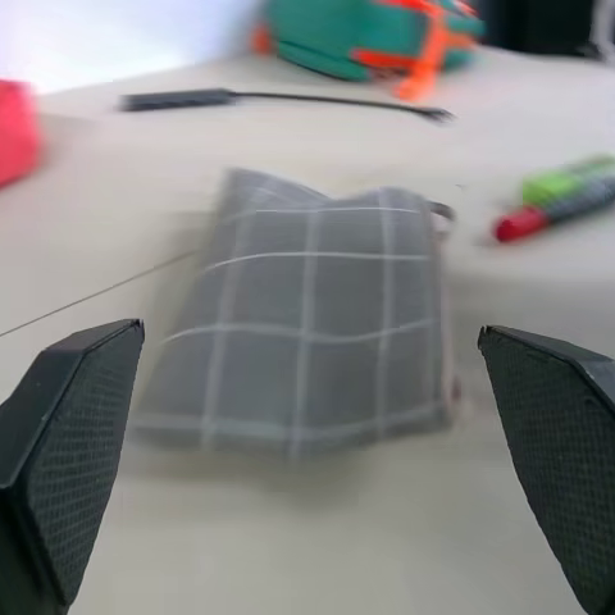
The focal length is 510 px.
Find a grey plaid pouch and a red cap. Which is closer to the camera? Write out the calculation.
Grey plaid pouch: at (304, 349), depth ≈ 19.3 cm
Red cap: at (528, 221), depth ≈ 30.3 cm
Comparison: 19.3 < 30.3
Answer: grey plaid pouch
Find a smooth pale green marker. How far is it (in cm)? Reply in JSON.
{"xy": [554, 185], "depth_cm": 33.1}
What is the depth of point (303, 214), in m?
0.260
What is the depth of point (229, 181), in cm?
30.6
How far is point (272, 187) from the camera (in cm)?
29.0
